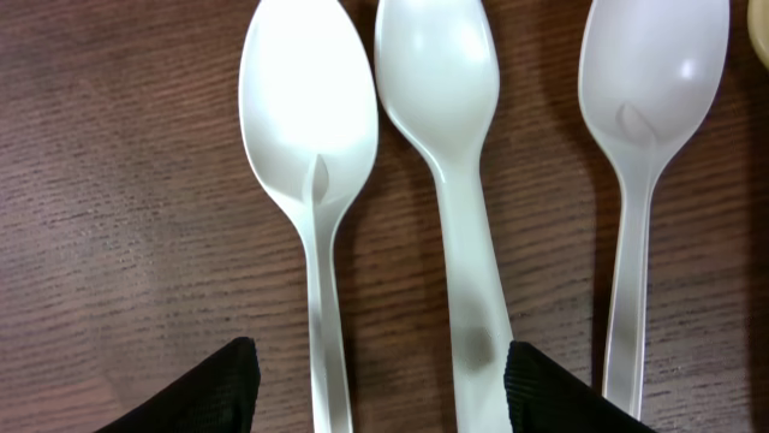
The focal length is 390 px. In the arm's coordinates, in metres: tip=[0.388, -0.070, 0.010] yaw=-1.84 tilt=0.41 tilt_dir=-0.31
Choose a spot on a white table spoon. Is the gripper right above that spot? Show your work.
White table spoon: at (434, 46)
Where the gripper would land: (379, 329)
Gap right in the image ≈ 0.013 m
Gap up in the image ≈ 0.079 m
Image right, in the arm's axes = (cos(yaw), sin(yaw)) = (cos(-1.84), sin(-1.84)) = (-0.266, -0.964)
Image up, in the arm's axes = (-sin(yaw), cos(yaw)) = (0.964, -0.266)
Move = gap right × image right + gap up × image up = 0.013 × (-0.266, -0.964) + 0.079 × (0.964, -0.266) = (0.073, -0.034) m
Goal = tip + move = (0.388, -0.070) + (0.073, -0.034) = (0.461, -0.104) m
Length of the move = √(0.073² + (-0.034)²) = 0.081 m
Lined up (within 0.02 m)? 0.081 ≥ 0.02, so no
